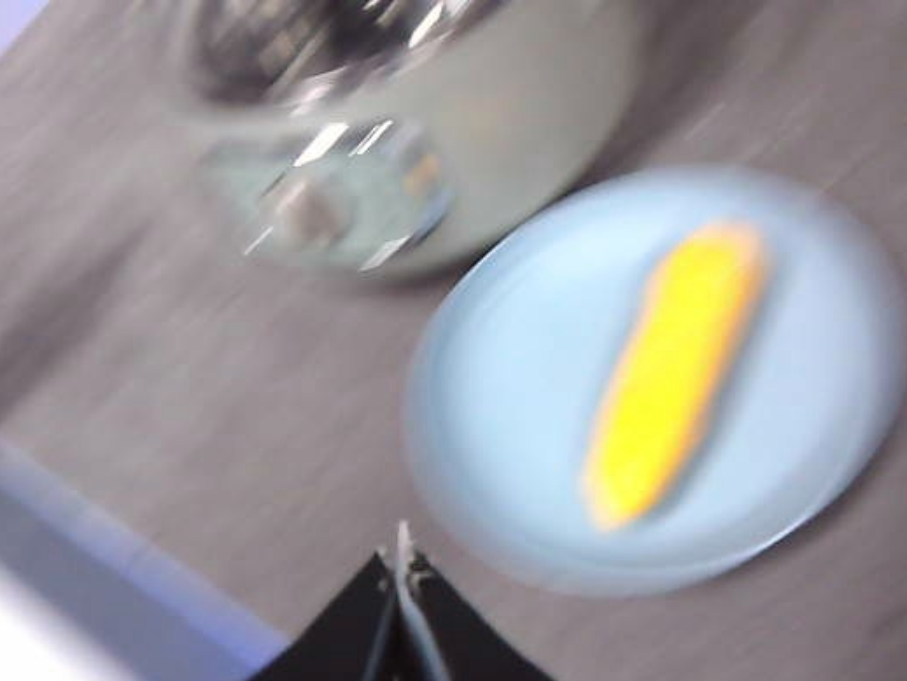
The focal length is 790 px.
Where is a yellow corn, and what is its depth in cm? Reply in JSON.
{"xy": [703, 293], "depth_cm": 33.4}
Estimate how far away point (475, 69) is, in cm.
33.3
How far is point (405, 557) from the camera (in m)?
0.13
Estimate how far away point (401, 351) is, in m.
0.43
